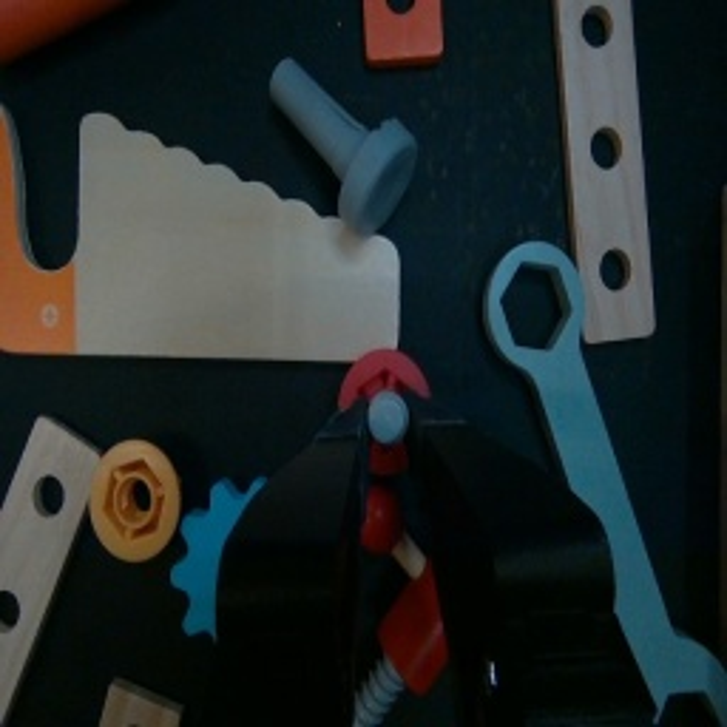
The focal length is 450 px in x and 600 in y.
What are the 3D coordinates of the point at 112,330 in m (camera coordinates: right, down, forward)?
(-0.098, -0.009, 0.172)

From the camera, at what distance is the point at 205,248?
0.572 ft

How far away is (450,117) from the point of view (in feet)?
0.605

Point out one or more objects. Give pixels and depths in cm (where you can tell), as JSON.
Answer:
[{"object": "holed wooden strip", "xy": [603, 143], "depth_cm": 18.7}, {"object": "wooden saw", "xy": [228, 242], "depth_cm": 17.5}, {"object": "grey bolt", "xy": [347, 137], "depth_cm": 15.6}, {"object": "blue wrench", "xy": [569, 370], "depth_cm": 17.7}, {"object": "red screw", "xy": [379, 390]}]

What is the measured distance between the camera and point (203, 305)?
0.569ft

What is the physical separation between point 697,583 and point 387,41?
208 millimetres

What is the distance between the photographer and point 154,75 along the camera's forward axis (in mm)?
178

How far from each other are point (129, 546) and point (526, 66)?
21.1cm

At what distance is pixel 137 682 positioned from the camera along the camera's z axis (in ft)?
0.565

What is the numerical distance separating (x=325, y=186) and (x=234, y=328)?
0.056 metres

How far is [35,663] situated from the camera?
0.171m

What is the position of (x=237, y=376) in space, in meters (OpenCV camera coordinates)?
(-0.051, 0.004, 0.176)

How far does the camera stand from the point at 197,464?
174mm

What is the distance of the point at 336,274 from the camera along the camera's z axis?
17.5 centimetres

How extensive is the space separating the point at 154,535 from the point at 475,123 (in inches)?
6.83
